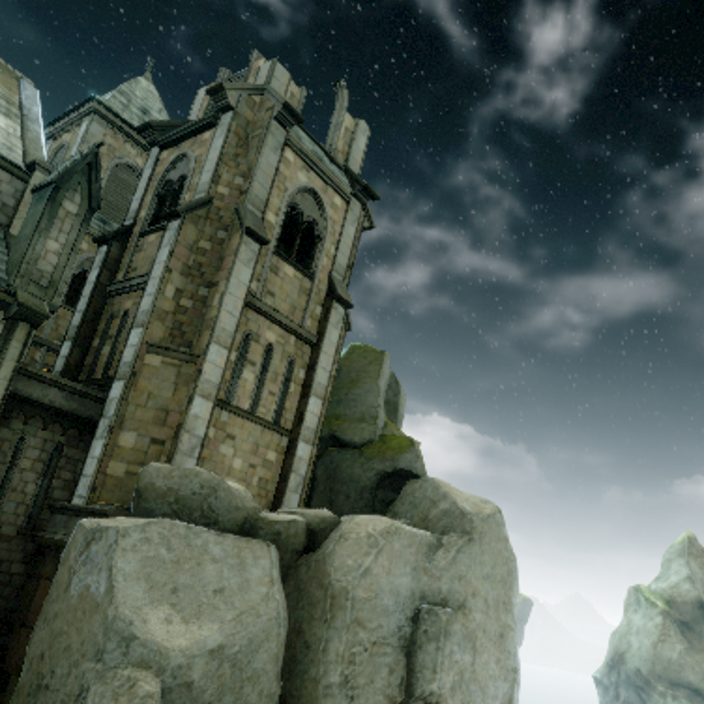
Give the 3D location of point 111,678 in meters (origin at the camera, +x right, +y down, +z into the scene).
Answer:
(-4.57, 6.34, 11.55)

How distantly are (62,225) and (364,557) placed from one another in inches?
478

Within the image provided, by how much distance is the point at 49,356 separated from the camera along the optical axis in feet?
99.4

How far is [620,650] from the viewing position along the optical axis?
177 feet

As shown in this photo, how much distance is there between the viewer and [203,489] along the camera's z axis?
15229 mm

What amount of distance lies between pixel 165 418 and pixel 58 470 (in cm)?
320

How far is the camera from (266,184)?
21.3 m

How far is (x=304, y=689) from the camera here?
14.3m

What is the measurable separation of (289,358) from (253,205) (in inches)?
197

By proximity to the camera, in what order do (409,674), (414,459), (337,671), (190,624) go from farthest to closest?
(414,459), (409,674), (337,671), (190,624)

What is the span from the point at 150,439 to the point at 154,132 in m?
12.5

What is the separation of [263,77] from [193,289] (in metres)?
8.77

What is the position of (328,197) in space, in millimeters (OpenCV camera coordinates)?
(-667, -5520, 23565)

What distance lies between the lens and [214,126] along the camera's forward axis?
22371mm

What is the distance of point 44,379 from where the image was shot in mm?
17500

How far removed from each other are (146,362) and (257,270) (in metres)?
4.69

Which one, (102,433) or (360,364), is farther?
(360,364)

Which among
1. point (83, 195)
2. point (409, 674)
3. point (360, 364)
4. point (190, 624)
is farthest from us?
point (360, 364)

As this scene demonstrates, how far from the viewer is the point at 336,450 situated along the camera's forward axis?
920 inches

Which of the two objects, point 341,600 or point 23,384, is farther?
point 23,384

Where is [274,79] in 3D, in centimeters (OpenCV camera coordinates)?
(-248, -935, 2331)

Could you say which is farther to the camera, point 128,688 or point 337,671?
point 337,671

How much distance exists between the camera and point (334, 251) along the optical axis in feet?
77.0
